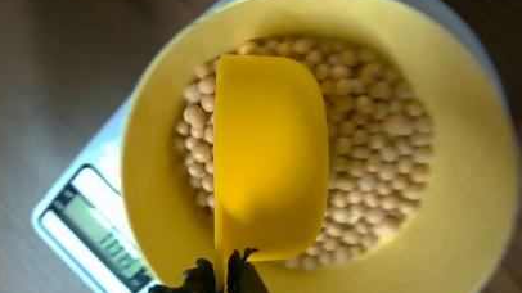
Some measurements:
Query: What's the real length of the bright yellow scoop, longest dimension, in millimetres? A rough figure will do.
Result: 58
